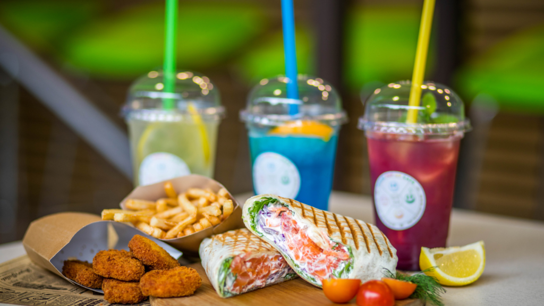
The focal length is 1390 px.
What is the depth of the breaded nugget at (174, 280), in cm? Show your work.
Edges: (139, 286), (201, 279)
True size: about 4.9 cm
Apparent size = sqrt((201 - 139)^2 + (286 - 279)^2) = 62 px
Distance from the camera = focal length * true size / apparent size = 1390 * 4.9 / 62 = 109.9 cm
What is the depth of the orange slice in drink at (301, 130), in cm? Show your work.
Edges: (270, 130), (330, 138)
True size: about 5.3 cm
Apparent size = sqrt((330 - 270)^2 + (138 - 130)^2) = 61 px
Distance from the camera = focal length * true size / apparent size = 1390 * 5.3 / 61 = 120.8 cm
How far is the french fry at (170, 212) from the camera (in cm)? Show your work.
Edges: (156, 217), (182, 208)
True size: about 2.3 cm
Apparent size = sqrt((182 - 156)^2 + (217 - 208)^2) = 28 px
Distance from the camera = focal length * true size / apparent size = 1390 * 2.3 / 28 = 114.2 cm
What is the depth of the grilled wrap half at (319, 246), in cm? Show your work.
Edges: (244, 223), (395, 270)
True size: about 12.6 cm
Apparent size = sqrt((395 - 244)^2 + (270 - 223)^2) = 158 px
Distance from the camera = focal length * true size / apparent size = 1390 * 12.6 / 158 = 110.8 cm
